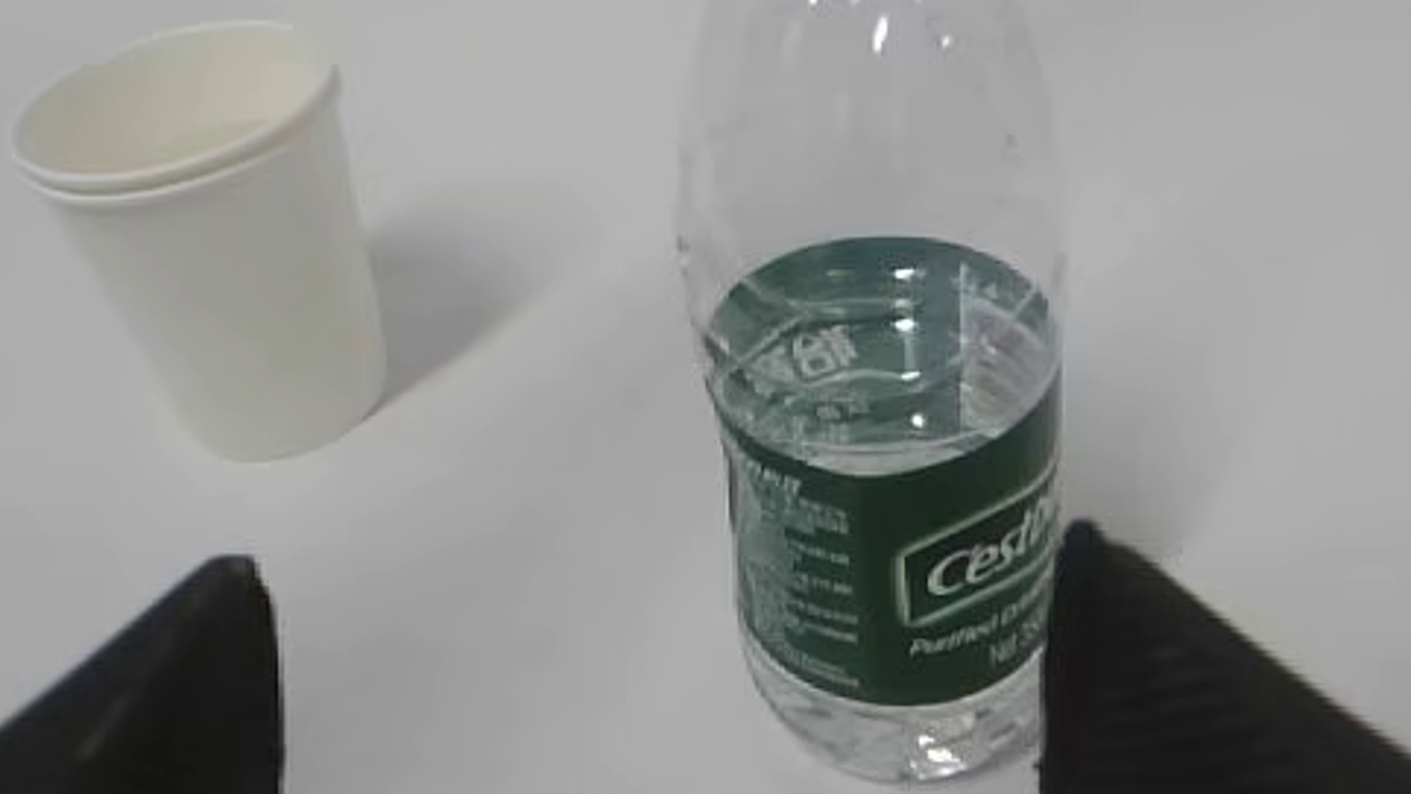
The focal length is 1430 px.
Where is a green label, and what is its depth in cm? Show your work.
Pixel: (891, 584)
Edges: (728, 483), (1056, 461)
Apparent span = sqrt((1056 - 728)^2 + (483 - 461)^2) = 329 px
Real span ≈ 5.1 cm
Depth = focal length * real span / apparent span = 1430 * 5.1 / 329 = 22.2 cm
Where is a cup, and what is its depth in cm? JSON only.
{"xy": [150, 194], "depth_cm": 29.8}
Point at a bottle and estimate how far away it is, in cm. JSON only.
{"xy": [873, 194], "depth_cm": 19.3}
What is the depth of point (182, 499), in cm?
35.5
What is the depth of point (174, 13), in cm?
62.7
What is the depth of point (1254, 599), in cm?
27.7
